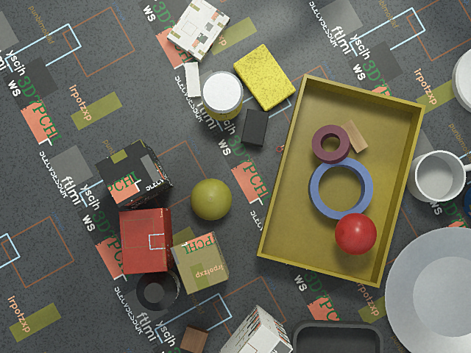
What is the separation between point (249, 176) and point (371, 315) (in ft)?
1.005

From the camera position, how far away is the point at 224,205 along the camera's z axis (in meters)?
1.493

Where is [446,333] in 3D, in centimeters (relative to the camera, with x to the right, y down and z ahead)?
(34.9, 26.0, 153.6)

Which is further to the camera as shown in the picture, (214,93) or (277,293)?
(277,293)

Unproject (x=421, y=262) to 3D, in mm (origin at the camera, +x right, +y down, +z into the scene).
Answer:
(307, 143, 1537)

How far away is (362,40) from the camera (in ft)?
5.123

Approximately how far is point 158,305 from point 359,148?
41.5 cm

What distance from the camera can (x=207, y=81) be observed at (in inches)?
56.51

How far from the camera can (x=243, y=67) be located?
1529 millimetres

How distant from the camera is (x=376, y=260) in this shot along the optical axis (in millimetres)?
1530

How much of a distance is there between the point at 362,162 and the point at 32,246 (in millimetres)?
566

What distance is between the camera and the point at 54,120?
1555 mm

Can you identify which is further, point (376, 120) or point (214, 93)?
point (376, 120)

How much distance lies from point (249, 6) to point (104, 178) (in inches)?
16.54

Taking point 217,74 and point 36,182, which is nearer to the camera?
point 217,74

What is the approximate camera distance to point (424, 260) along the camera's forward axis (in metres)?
1.538

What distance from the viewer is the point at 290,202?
1.546 meters
